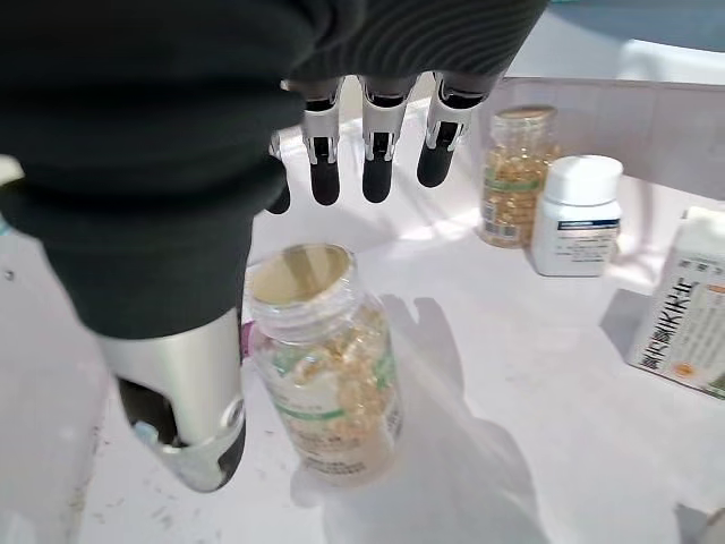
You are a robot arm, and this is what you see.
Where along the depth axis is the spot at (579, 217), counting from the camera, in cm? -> 20.7
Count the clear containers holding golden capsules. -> There are two clear containers holding golden capsules.
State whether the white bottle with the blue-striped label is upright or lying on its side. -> The white bottle is standing upright.
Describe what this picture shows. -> A black and silver robotic hand reaches over a clear jar of golden capsules on a white surface, with another similar jar, a white bottle and a white carton nearby.
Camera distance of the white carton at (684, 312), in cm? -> 14.2
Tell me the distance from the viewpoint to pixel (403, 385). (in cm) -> 18.9
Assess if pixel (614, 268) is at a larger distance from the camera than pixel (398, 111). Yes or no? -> yes
